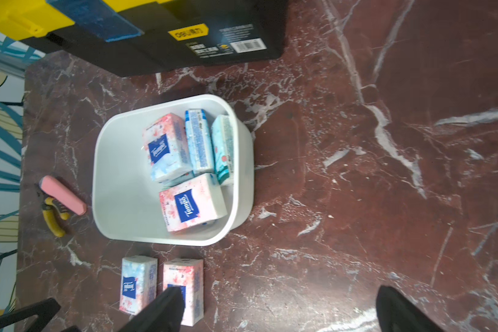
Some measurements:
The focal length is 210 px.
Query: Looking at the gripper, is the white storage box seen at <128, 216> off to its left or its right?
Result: left
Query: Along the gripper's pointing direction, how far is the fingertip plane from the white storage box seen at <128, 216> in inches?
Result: approx. 8.1 in
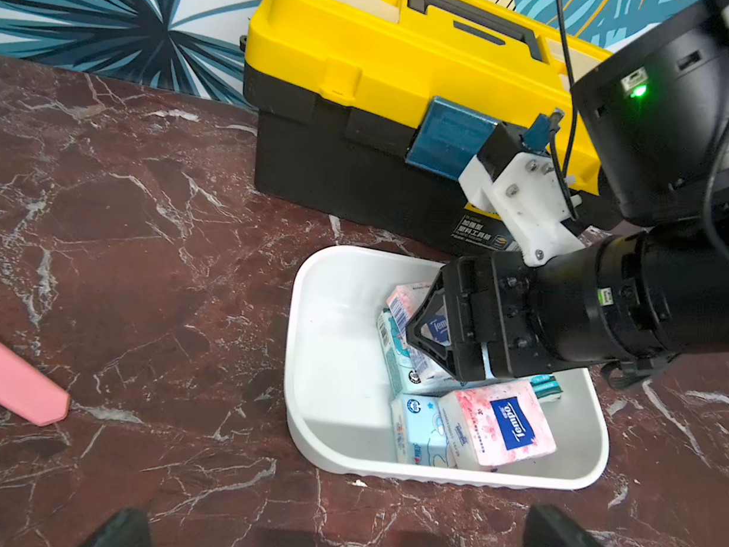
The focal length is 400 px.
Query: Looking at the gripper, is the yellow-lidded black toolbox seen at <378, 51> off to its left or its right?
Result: right
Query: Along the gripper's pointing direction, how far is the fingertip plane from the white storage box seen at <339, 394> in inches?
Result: approx. 7.6 in
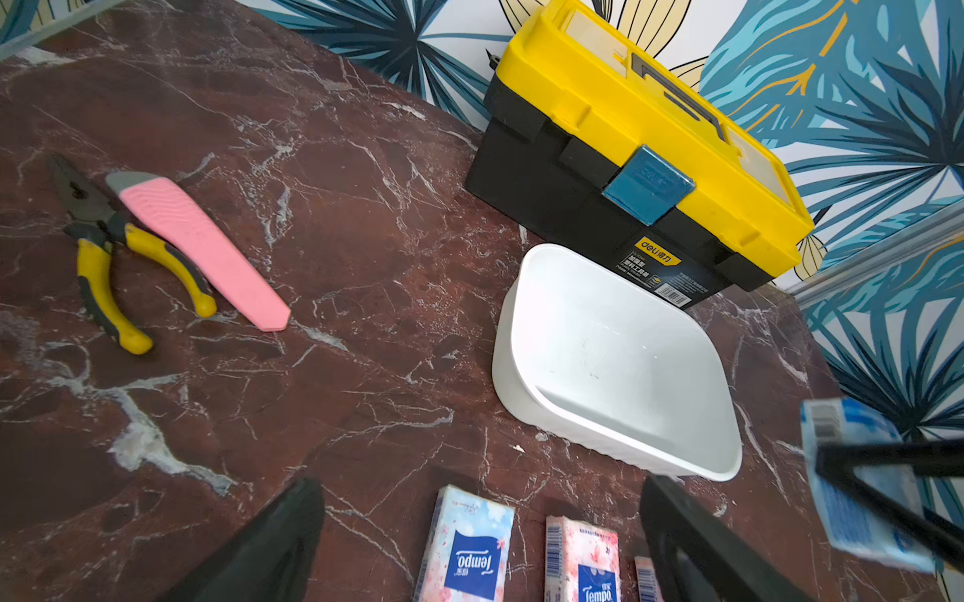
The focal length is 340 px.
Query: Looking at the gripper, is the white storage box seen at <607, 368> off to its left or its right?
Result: right
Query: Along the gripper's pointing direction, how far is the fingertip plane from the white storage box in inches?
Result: approx. 9.3 in
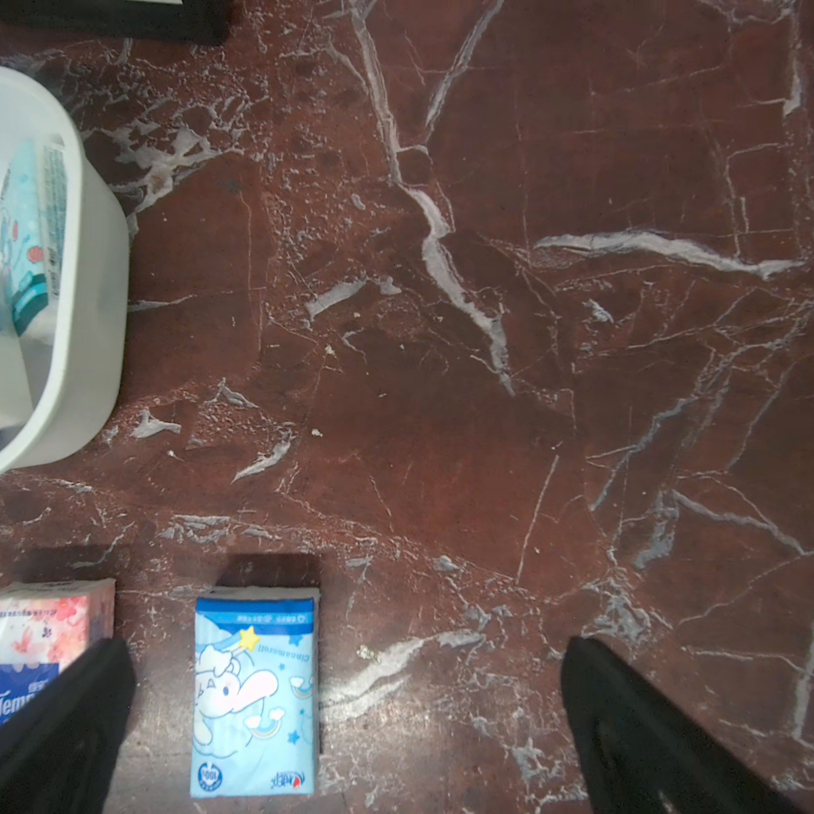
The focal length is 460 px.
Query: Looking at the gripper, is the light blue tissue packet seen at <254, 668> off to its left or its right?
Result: left
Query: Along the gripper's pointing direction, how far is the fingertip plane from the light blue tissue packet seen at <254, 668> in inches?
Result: approx. 2.5 in
